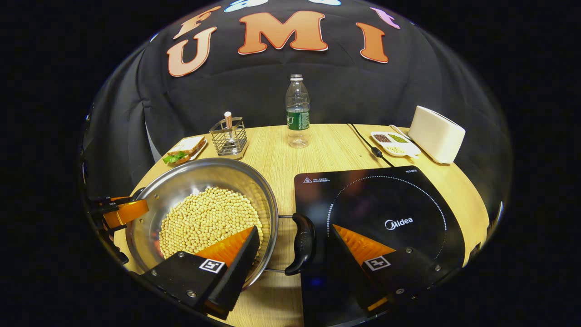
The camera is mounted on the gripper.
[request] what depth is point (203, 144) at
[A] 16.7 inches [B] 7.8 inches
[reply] [A]
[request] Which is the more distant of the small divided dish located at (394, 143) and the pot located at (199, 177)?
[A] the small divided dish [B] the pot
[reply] [A]
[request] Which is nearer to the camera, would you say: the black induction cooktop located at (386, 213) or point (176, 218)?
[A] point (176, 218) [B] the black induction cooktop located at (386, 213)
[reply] [B]
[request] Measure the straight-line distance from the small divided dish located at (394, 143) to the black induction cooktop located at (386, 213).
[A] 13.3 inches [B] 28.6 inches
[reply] [A]
